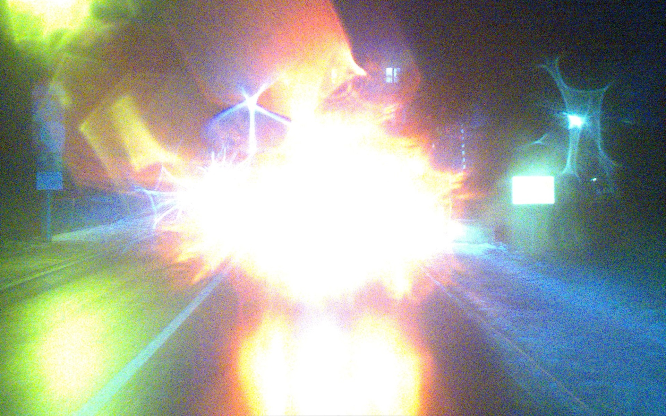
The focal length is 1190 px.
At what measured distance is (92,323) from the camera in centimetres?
1294

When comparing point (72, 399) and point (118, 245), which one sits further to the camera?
point (118, 245)

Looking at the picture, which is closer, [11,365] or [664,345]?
[11,365]

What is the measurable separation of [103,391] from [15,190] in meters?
41.4

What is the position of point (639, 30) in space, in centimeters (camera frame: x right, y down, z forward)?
(655, -365, 2518)

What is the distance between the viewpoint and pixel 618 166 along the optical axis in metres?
25.8

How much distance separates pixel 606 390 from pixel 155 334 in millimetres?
5096

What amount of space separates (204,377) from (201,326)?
334 centimetres

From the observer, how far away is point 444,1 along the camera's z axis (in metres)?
53.0

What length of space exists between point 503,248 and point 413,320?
13438mm

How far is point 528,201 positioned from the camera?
26050 mm

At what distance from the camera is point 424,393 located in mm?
8910

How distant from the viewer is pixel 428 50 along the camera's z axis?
51226 millimetres

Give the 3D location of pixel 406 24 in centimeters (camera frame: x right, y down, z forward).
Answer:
(328, -779, 5196)

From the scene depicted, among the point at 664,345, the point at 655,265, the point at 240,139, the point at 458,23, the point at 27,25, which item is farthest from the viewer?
the point at 240,139

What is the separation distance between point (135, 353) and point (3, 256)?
1263 centimetres

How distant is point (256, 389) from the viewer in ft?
28.9

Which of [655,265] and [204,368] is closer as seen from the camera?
[204,368]

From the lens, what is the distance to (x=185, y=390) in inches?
352

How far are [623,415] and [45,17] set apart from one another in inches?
879

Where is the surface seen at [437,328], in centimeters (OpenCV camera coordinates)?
(114, 133, 1270)

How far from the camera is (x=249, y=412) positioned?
8053 millimetres

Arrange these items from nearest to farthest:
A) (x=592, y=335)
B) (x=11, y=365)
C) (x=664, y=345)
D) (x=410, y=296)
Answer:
(x=11, y=365) → (x=664, y=345) → (x=592, y=335) → (x=410, y=296)
